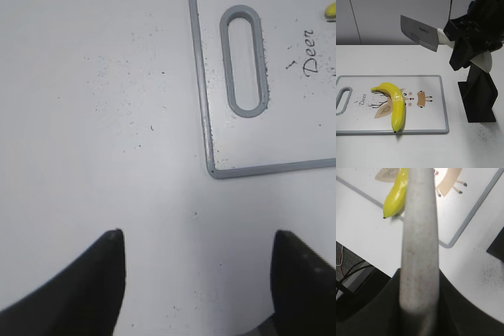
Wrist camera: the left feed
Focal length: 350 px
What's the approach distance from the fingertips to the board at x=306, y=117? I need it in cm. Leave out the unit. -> 24.4
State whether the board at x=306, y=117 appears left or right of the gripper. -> right
